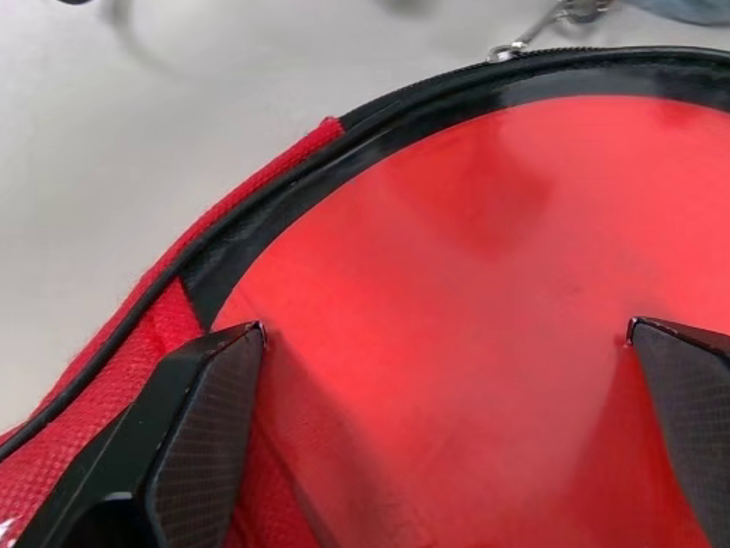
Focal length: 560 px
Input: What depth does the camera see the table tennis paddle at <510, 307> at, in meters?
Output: 0.106
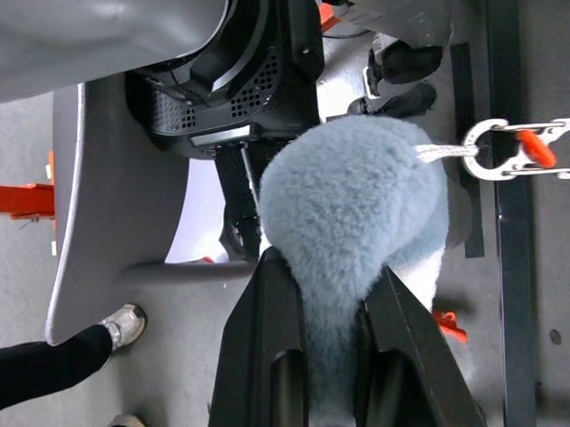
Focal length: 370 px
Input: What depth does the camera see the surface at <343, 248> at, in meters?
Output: 0.072
